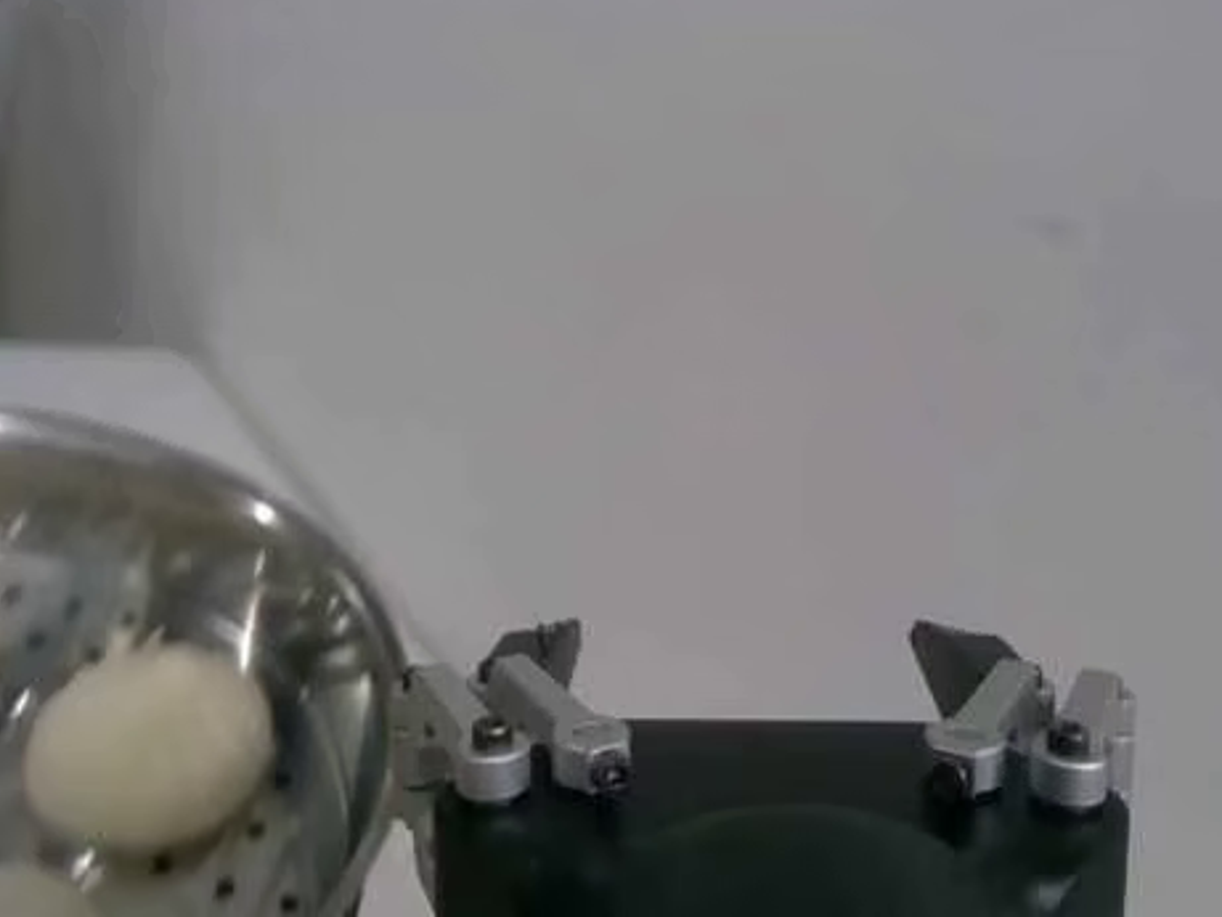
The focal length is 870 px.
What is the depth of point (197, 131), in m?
0.894
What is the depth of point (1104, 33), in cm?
33.9
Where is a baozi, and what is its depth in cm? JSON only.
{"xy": [152, 740], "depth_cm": 31.6}
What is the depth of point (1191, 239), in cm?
32.4
